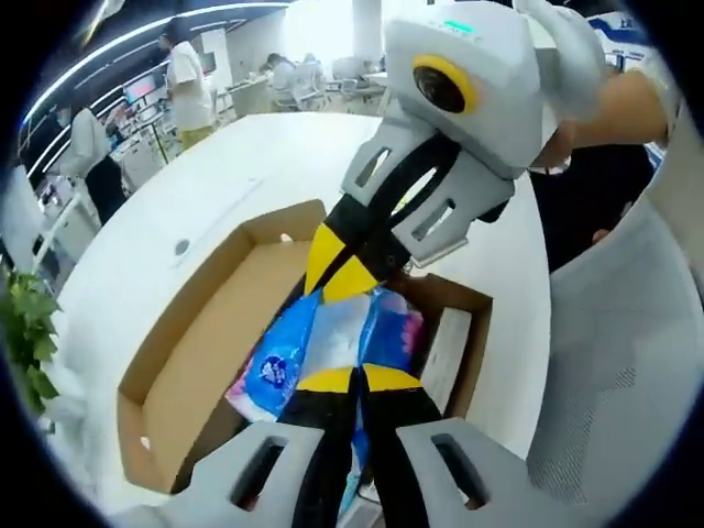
Find the depth of the white booklet at pixel (444, 348).
[a] 7 in
[b] 3 in
Answer: a
Could you estimate how far the white table at pixel (237, 187) is from the camera?
[a] 17 in
[b] 10 in
[c] 6 in
[d] 30 in
Answer: a
Roughly how far is the blue tissue pack at pixel (277, 364) from the white booklet at pixel (444, 348) in the actual scene?
[a] 5 in
[b] 7 in
[c] 10 in
[d] 15 in
Answer: a
Give the depth of the blue tissue pack at pixel (277, 364) relative to the camera. [inches] No need to be exact.
Answer: 5 in
So how far away from us is the spot at pixel (427, 253) in this picture?
[a] 1 in
[b] 2 in
[c] 8 in
[d] 4 in
Answer: d
Looking at this photo, what's the depth of the spot at pixel (246, 102)?
[a] 212 in
[b] 111 in
Answer: b
Could you estimate how far the spot at pixel (475, 232) is from the camera?
[a] 19 in
[b] 13 in
Answer: b
